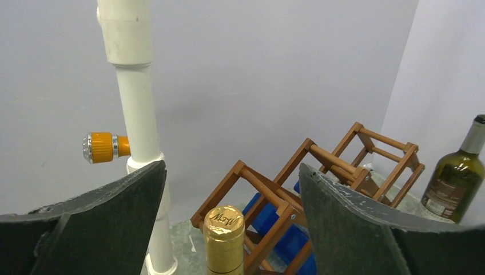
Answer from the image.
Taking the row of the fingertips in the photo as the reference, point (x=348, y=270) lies below it.
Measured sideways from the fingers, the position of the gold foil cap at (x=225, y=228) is 0.005 meters left.
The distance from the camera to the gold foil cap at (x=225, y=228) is 0.161 meters.
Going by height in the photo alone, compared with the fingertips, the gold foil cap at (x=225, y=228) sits lower.
